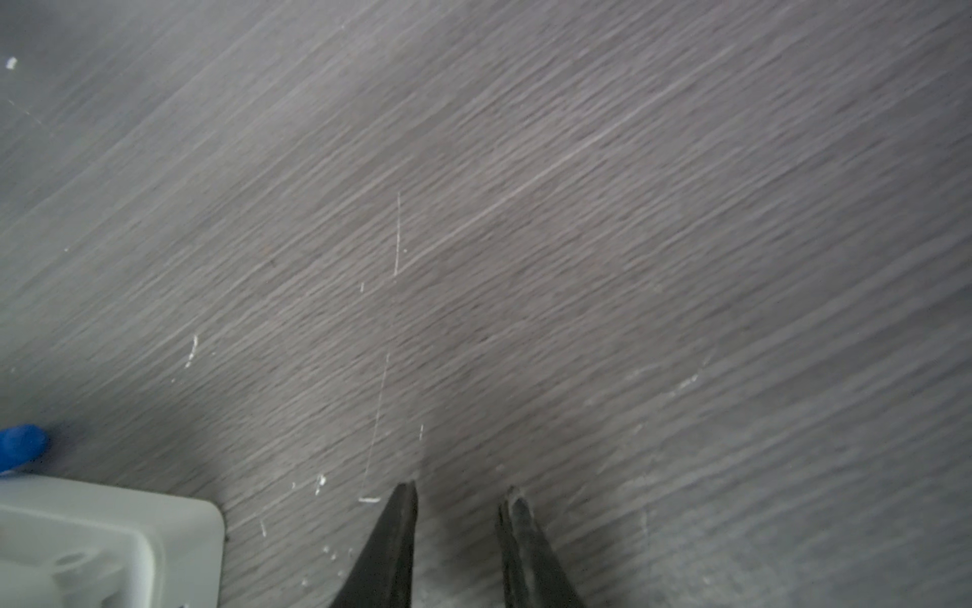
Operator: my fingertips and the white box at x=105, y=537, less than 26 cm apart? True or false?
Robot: true
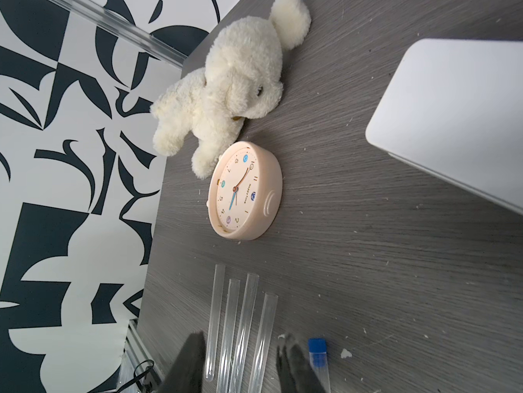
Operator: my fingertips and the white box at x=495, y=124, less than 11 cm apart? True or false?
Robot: false
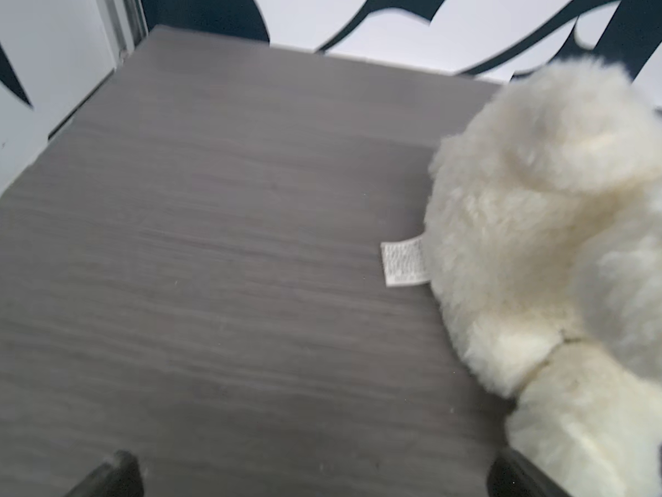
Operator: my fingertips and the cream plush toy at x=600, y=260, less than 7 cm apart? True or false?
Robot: false
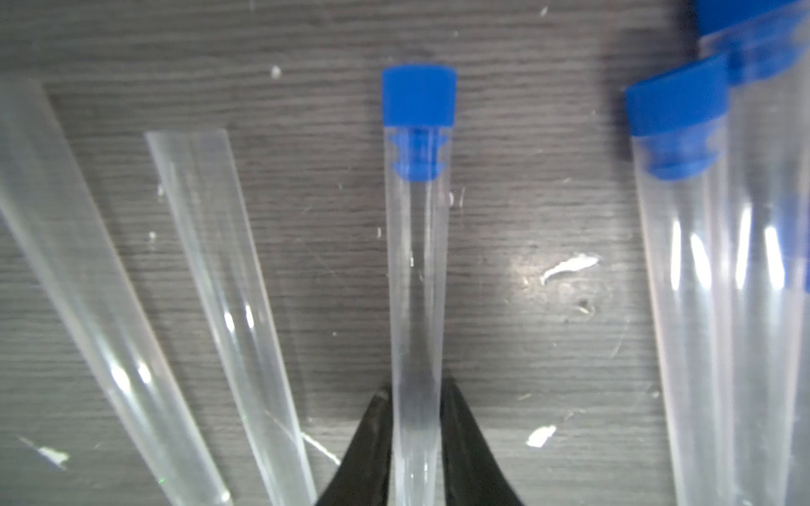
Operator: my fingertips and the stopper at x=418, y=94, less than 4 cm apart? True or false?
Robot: false
